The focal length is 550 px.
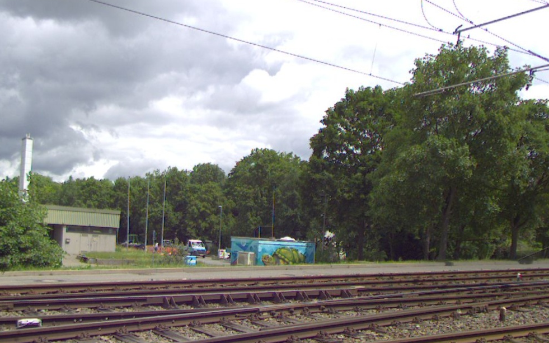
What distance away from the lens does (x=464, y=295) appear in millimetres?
12328

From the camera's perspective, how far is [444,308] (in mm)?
10280

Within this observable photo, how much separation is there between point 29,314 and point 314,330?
3880 mm

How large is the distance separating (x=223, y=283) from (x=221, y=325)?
12.2 ft

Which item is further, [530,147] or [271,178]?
[271,178]

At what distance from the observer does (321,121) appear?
44.3m

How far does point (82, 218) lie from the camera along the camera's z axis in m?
52.4

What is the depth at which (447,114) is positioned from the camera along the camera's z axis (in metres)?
28.4

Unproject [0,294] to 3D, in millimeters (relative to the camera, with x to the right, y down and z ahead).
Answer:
(-4559, 1942, 8497)

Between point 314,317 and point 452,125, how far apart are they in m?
25.1

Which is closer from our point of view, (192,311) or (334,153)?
(192,311)

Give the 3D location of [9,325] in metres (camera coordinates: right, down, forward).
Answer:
(-3.45, 1.91, 6.64)

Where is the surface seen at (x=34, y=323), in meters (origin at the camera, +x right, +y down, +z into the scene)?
(-3.24, 1.96, 6.92)

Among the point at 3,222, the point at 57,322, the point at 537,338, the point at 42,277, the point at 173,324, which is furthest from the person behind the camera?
the point at 3,222

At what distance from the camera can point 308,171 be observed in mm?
41220

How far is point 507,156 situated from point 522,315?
1833cm

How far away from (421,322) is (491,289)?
4.74m

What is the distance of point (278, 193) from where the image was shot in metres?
76.0

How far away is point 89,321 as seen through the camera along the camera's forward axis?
6.78m

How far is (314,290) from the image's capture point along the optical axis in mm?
11621

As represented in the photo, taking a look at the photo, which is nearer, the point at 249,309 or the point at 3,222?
the point at 249,309

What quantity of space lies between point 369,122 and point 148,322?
3543cm

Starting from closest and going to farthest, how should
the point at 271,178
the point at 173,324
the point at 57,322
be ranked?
1. the point at 57,322
2. the point at 173,324
3. the point at 271,178
